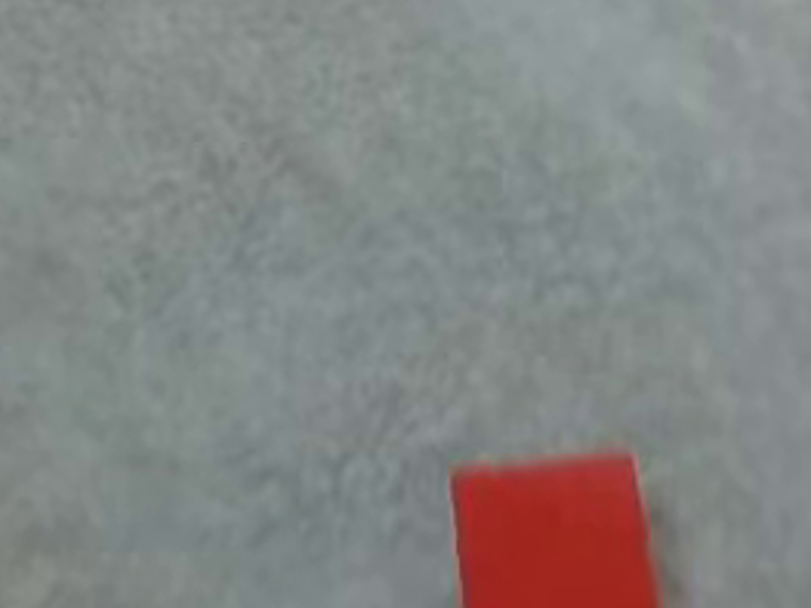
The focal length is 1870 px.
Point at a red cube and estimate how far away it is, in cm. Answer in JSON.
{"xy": [556, 560], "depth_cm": 37.7}
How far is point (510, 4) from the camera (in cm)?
52.4
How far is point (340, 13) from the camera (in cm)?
52.7
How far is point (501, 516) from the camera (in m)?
0.38
